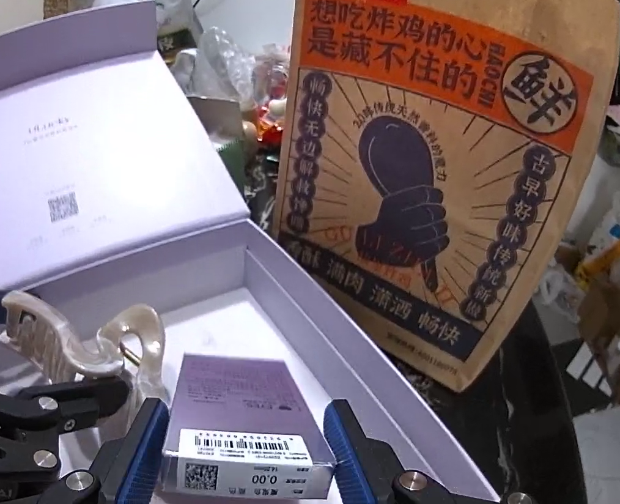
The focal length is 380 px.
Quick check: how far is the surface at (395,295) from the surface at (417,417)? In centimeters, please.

8.0 centimeters.

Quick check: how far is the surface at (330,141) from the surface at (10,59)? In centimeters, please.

29.2 centimeters.

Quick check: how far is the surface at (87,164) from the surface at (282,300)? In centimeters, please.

16.0 centimeters.

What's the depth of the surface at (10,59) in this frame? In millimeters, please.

223 millimeters.

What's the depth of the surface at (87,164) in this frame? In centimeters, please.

21.8 centimeters.

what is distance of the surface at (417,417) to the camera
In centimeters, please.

14.3 centimeters.

